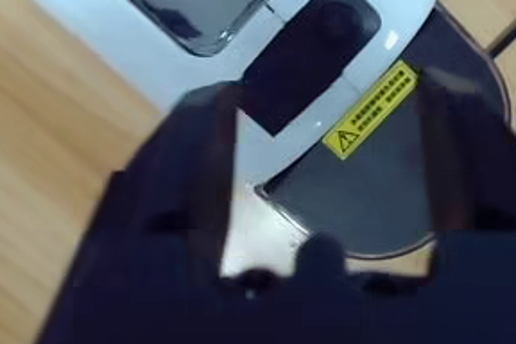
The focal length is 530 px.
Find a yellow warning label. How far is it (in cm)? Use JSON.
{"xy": [373, 113], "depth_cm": 21.1}
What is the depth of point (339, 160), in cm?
21.1
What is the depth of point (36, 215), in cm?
36.7
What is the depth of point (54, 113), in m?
0.36
